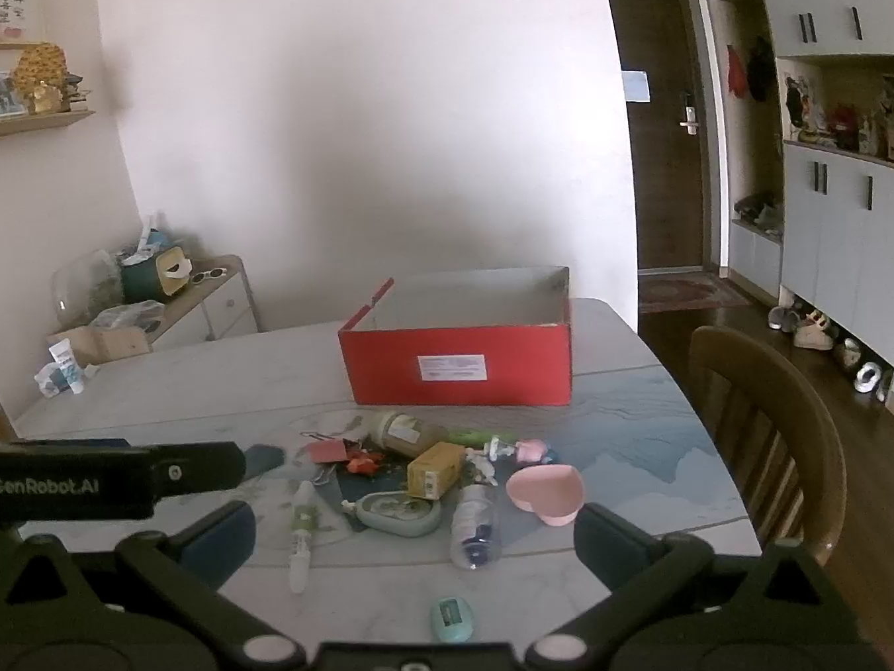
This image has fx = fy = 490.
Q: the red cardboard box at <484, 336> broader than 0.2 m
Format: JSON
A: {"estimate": true}
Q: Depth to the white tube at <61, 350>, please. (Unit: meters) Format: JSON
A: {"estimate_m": 0.836}
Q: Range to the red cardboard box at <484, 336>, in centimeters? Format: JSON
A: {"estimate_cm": 52.5}
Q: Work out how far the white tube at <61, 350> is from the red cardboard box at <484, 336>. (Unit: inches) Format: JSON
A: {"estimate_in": 34.6}
